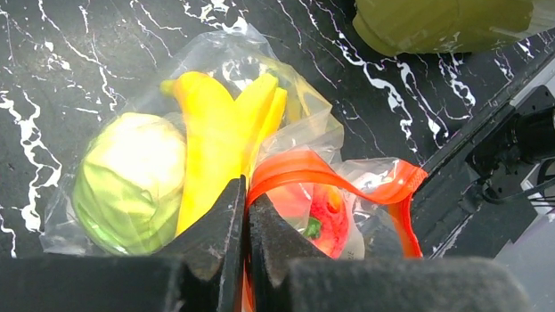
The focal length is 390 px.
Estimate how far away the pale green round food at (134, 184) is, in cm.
26.1
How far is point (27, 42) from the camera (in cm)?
32.7
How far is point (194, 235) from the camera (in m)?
0.092
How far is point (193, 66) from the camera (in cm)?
35.9
